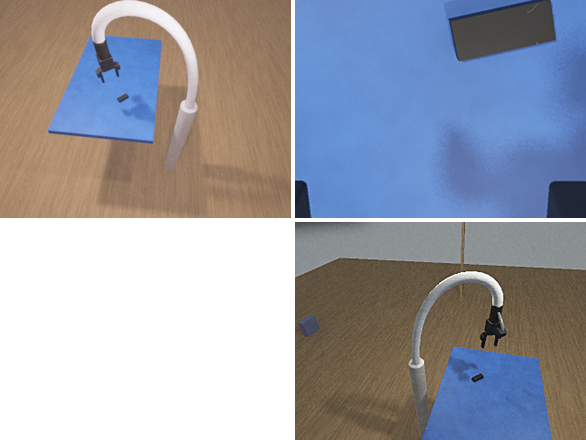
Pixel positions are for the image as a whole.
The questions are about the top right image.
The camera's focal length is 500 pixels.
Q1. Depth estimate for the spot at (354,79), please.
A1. 12.2 inches.

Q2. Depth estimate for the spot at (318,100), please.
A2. 12.3 inches.

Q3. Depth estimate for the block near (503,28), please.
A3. 11.6 inches.

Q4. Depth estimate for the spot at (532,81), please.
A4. 12.6 inches.

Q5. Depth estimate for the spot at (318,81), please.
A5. 12.2 inches.

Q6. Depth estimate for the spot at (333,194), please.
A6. 13.1 inches.

